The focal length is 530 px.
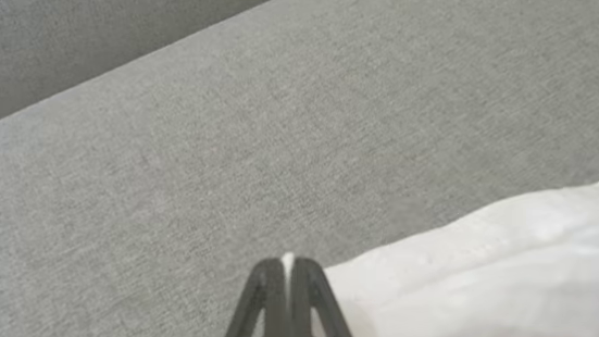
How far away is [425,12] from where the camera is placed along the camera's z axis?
0.240 metres

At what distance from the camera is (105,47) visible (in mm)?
348

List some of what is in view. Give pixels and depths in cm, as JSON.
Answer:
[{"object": "white sleeve", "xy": [524, 291], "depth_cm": 14.6}]

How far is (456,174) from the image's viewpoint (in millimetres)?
187

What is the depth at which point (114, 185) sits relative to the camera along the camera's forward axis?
19.4 centimetres

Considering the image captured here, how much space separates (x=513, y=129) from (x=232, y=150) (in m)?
0.103

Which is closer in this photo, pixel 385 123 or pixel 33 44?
pixel 385 123

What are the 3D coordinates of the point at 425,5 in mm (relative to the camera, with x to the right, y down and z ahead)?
(55, -70, 243)

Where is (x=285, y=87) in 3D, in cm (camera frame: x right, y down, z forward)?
(-0.6, -3.2, 21.8)

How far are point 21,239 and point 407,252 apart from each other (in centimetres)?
13.2

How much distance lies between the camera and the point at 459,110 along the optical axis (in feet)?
0.669

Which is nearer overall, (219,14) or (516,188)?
(516,188)

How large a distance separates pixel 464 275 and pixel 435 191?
1.51 inches

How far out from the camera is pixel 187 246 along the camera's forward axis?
0.577 ft

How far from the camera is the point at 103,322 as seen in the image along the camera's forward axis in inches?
6.40

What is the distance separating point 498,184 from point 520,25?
0.082 m

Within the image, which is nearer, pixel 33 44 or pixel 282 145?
pixel 282 145

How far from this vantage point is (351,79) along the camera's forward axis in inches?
8.55
